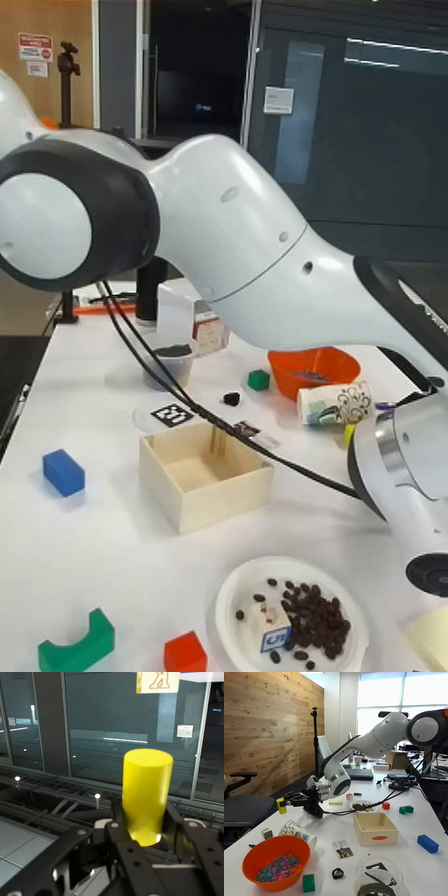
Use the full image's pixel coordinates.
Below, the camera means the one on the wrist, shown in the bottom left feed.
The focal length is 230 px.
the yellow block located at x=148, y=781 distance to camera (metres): 0.13
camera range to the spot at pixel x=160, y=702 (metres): 3.30
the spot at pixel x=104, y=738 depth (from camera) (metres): 3.87
